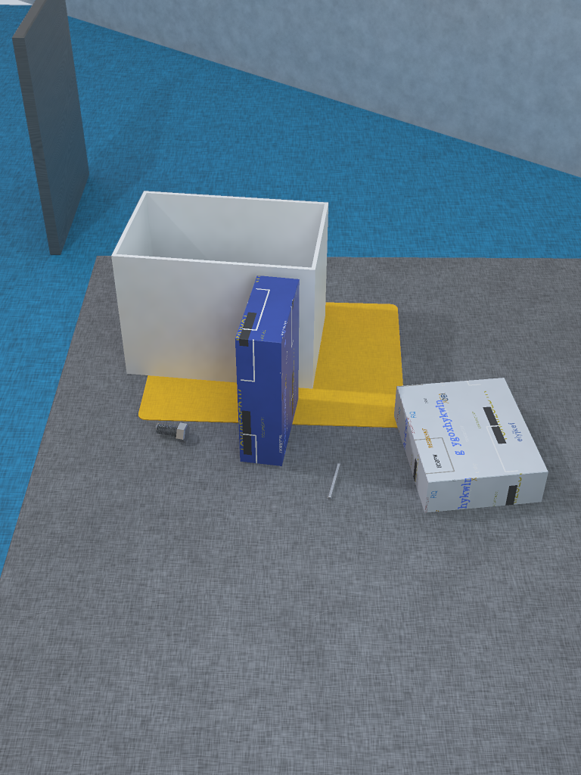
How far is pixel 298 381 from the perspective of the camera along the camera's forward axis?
1.516m

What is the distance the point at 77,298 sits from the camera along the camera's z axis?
334.0cm

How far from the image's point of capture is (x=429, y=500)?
1.338 m

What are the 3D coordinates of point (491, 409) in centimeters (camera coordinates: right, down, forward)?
(29.0, 3.2, 143.0)

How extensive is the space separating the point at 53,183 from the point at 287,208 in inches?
81.22

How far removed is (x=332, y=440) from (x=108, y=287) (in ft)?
1.853

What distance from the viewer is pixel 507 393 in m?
1.458

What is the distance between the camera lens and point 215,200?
159.2 cm

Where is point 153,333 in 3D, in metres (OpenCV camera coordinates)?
(-0.212, -0.084, 1.531)

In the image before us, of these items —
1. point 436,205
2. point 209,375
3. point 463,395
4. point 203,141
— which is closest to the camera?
point 463,395

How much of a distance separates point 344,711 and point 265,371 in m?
0.445

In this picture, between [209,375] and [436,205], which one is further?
[436,205]

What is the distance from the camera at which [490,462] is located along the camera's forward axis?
134.6 cm

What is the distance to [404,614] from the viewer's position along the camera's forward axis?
4.010ft

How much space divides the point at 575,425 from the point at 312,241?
507 mm

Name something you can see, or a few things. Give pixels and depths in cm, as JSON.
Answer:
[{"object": "bolt", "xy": [174, 431], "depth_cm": 145.8}]

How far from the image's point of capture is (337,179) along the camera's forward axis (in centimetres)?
400.4

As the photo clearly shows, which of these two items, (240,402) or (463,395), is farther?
(463,395)
